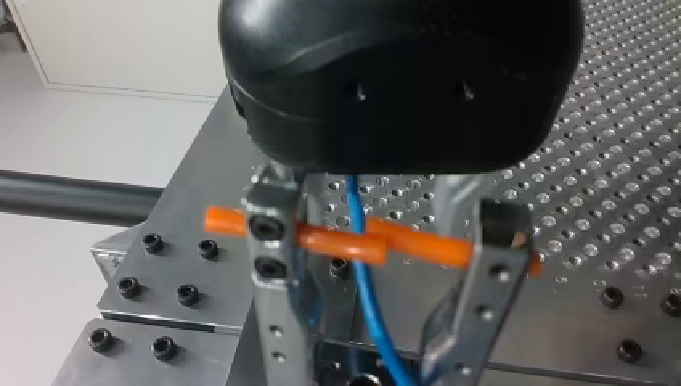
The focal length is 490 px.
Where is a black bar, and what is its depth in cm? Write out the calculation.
Location: (44, 197)
Opposite edges: (76, 219), (81, 181)
Size in the image = √((81 - 76)² + (219 - 181)²) = 38 px
True size ≈ 2.7 cm
Distance from the camera = focal length × true size / size in the image = 490 × 2.7 / 38 = 34.8 cm
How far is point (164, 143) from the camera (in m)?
1.470
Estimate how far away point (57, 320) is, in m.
1.056
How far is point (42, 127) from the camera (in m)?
1.506
